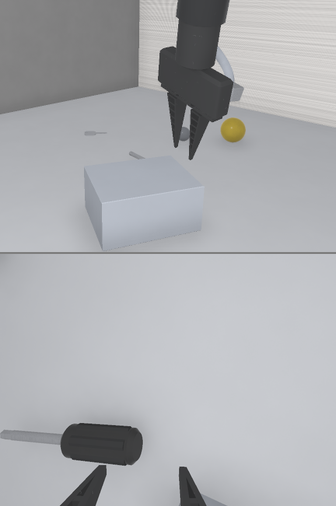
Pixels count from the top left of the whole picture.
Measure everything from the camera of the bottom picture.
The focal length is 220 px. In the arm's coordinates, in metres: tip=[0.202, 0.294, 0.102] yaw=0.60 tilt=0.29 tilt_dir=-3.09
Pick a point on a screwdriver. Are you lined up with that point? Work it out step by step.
Screwdriver: pixel (90, 442)
Where the gripper would land: (170, 433)
Error right in the picture ≈ -0.048 m
Error up in the picture ≈ -0.003 m
Picture right, in the arm's axes = (cos(yaw), sin(yaw)) = (cos(0.60), sin(0.60)) = (0.825, 0.565)
Picture up, in the arm's axes = (-sin(yaw), cos(yaw)) = (-0.565, 0.825)
Move = error right × picture right + error up × picture up = -0.048 × (0.825, 0.565) + (-0.003) × (-0.565, 0.825) = (-0.038, -0.030) m
Target = tip + move = (0.202, 0.294) + (-0.038, -0.030) = (0.164, 0.264) m
Distance to move = √((-0.038)² + (-0.030)²) = 0.048 m
Lined up (within 0.02 m)? 0.048 ≥ 0.02, so no
